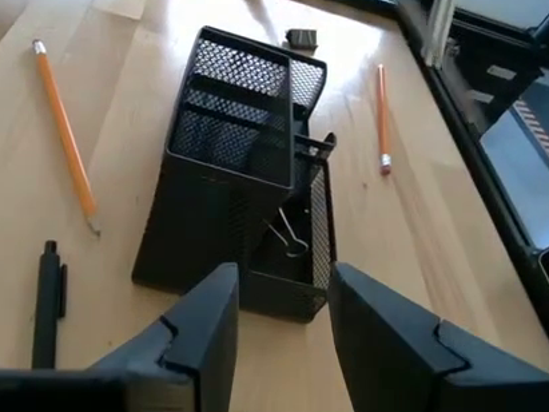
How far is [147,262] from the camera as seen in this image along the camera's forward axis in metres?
0.225

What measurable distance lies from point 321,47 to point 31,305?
0.410m

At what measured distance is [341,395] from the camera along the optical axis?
9.31 inches

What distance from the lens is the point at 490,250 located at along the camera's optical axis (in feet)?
1.195

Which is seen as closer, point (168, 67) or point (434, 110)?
point (168, 67)

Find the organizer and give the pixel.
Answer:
(249, 167)

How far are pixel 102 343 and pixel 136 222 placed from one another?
0.077 metres

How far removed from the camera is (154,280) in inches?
9.17

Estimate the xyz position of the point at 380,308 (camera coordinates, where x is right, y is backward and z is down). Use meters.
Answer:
(0.018, -0.078, 0.018)

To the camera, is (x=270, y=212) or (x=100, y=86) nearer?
(x=270, y=212)

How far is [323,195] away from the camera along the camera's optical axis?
30.0 centimetres

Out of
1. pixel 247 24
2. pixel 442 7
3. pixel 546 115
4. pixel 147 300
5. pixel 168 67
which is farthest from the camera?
pixel 546 115

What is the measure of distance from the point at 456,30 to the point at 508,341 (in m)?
0.478

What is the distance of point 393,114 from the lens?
452 mm

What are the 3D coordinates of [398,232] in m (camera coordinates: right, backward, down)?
(0.093, -0.339, 0.020)

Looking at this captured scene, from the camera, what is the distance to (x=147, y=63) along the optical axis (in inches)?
14.45

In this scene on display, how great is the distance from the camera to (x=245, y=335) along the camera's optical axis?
23.8 cm

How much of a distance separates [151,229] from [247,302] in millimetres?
71
